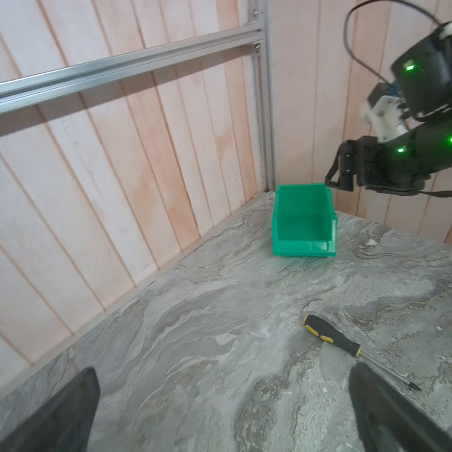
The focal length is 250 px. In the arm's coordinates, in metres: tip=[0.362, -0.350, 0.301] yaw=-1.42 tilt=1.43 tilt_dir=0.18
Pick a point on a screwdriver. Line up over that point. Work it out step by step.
Screwdriver: at (332, 336)
Going straight down, the gripper lands: below the picture
Offset right in the picture ~ 0.117 m
Offset up in the picture ~ 0.177 m
Picture right, in the arm's axes = (cos(yaw), sin(yaw)) = (cos(-1.42), sin(-1.42)) = (0.150, -0.989)
Picture up, in the arm's axes = (-sin(yaw), cos(yaw)) = (0.989, 0.150)
Move = offset right * picture right + offset up * picture up = 0.117 * (0.150, -0.989) + 0.177 * (0.989, 0.150) = (0.193, -0.089) m
Goal = tip + move = (0.362, -0.350) + (0.193, -0.089) = (0.555, -0.439) m
Length of the move = sqrt(0.193**2 + (-0.089)**2) = 0.213 m
Lined up before moving (within 0.02 m)? 0.213 >= 0.02, so no
